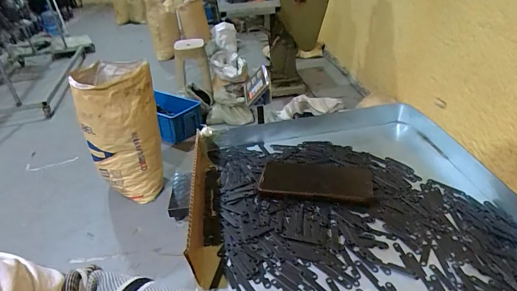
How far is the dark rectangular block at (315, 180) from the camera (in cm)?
51.5
